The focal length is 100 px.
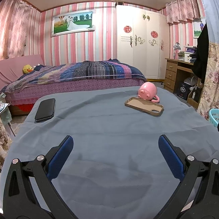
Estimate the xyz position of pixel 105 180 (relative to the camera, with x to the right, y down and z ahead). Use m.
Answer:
(-0.010, 0.131, 0.161)

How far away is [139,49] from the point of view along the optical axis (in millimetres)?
2235

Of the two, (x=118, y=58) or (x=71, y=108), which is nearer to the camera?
(x=71, y=108)

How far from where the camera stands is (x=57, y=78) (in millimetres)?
1076

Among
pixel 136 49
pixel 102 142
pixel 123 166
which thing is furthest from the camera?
pixel 136 49

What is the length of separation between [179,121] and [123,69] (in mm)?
1011

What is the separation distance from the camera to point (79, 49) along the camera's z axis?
2.561m

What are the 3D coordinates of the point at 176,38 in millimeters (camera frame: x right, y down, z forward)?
(1796, -1941, 1886)

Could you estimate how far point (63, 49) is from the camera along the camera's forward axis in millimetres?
2465

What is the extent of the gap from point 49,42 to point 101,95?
125.50 inches

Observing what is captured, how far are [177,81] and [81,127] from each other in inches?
87.77

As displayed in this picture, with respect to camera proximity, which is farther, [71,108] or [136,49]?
[136,49]

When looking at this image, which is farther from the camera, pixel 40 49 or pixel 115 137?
pixel 40 49

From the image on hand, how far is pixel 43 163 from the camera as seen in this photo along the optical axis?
0.201 ft

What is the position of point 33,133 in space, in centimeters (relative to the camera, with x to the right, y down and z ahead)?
(-23.6, 7.4, 25.0)

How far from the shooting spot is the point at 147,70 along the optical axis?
8.294ft

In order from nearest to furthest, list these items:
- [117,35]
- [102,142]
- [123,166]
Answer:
[123,166]
[102,142]
[117,35]

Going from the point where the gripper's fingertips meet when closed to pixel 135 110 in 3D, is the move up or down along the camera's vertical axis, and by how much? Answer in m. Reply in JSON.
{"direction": "up", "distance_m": 0.027}

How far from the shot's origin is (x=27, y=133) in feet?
0.799

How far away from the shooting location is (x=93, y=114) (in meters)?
0.354

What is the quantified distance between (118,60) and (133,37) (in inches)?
28.82

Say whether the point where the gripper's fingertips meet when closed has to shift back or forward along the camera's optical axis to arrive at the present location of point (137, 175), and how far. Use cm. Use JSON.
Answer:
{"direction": "forward", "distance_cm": 3.4}

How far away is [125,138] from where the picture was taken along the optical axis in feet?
0.843

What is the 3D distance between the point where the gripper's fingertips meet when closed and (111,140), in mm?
130

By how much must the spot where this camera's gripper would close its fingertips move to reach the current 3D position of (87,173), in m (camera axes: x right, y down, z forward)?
(-0.050, 0.093, 0.041)

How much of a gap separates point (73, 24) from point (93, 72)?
241.5 cm

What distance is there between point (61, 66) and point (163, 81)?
2807mm
